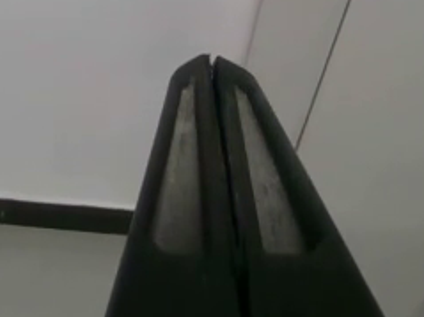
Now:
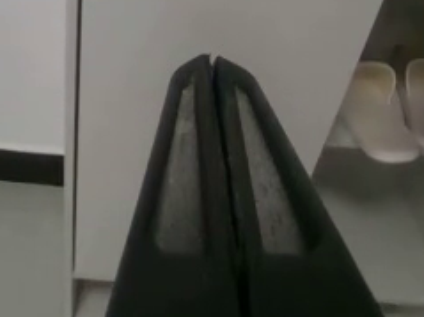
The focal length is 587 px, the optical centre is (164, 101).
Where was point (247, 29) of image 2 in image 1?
out of view
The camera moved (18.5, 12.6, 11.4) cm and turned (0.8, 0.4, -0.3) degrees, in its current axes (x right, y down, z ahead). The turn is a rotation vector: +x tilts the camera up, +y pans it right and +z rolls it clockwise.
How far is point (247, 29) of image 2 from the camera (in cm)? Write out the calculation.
Match in image 1: out of view, so can't triangulate
Depth ≈ 43.6 cm
